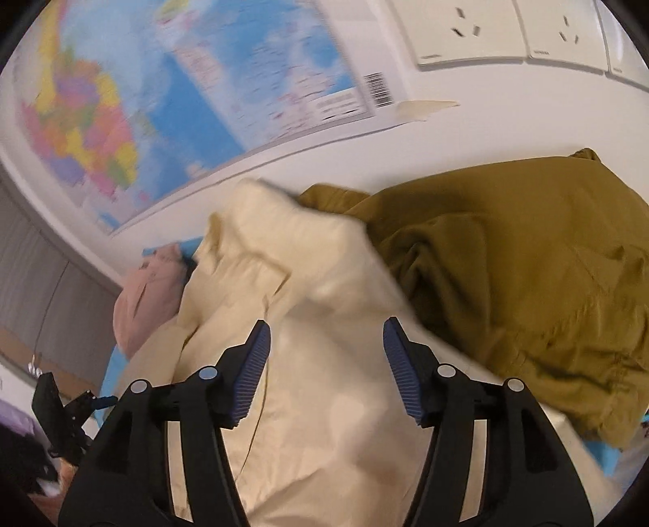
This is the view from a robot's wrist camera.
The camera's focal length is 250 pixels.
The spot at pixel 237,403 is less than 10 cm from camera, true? yep
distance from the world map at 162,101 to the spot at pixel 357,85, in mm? 216 mm
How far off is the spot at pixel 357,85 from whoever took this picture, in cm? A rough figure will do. 16 cm
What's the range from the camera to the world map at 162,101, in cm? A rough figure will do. 19 cm
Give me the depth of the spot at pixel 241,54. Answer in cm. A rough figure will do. 15 cm
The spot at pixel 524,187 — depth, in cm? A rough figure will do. 12 cm
